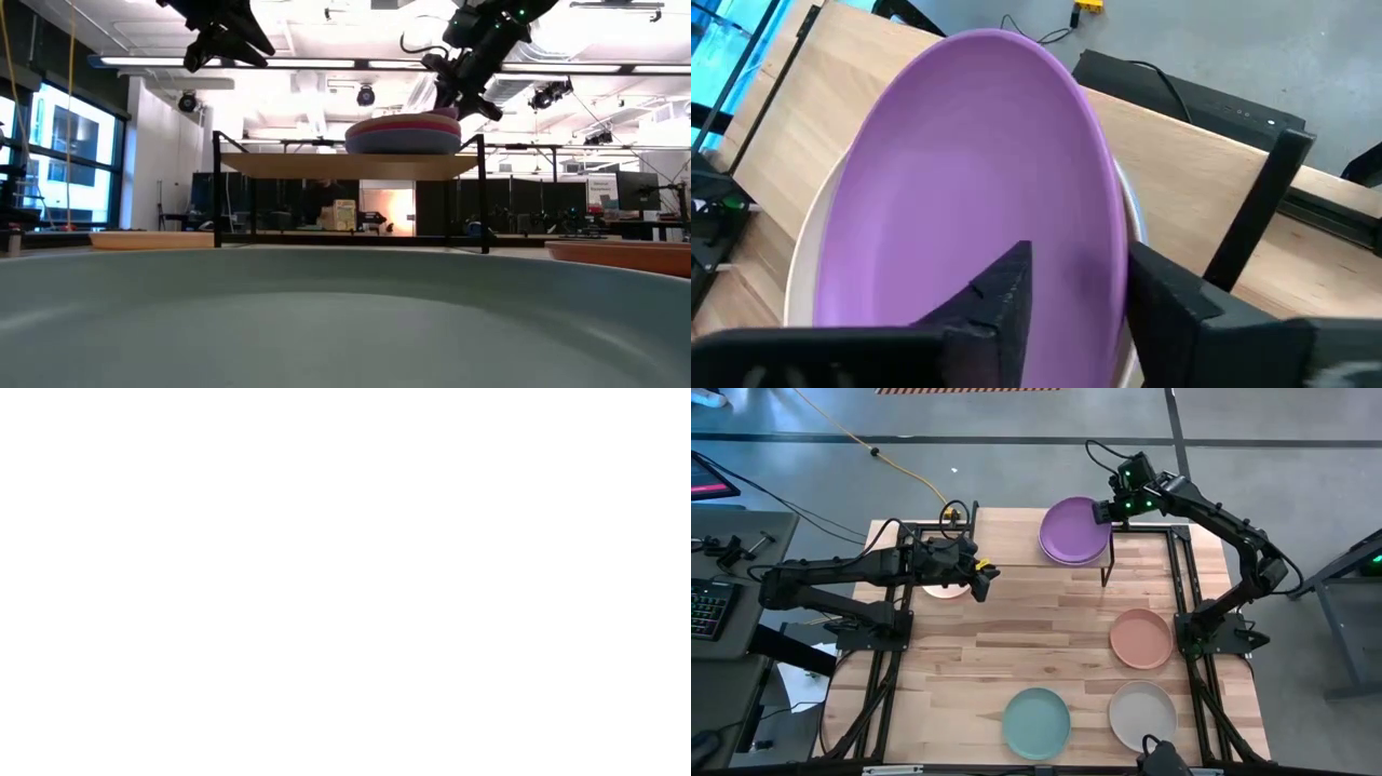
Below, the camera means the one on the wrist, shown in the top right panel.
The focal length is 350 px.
Operator: Left or right: which way must the jaws travel to line up with the purple plate at (973, 184)?
Robot: left
Operator: Project the fingertip-to-purple plate at (973, 184) vector onto the approach axis: how long is it, in mm?
Robot: 72 millimeters
